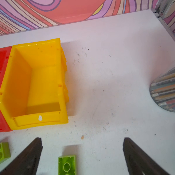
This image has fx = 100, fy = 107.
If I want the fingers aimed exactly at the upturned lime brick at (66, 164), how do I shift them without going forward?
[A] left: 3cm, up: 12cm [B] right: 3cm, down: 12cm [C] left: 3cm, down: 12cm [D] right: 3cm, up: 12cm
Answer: [C]
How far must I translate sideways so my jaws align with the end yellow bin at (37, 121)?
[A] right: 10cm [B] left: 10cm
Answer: [B]
